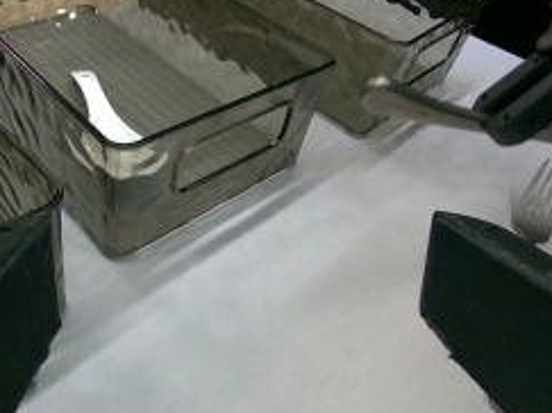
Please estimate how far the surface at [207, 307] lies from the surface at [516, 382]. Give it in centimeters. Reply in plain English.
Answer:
In the real scene, the surface at [207, 307] and the surface at [516, 382] are separated by 17.4 cm, point to point.
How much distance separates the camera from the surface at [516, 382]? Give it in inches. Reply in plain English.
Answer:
The distance from the camera to the surface at [516, 382] is 3.1 in.
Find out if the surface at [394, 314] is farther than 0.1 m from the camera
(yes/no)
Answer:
Yes
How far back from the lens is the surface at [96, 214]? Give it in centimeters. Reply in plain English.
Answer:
The surface at [96, 214] has a depth from the camera of 22.8 cm.
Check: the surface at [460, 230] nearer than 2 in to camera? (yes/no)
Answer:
No
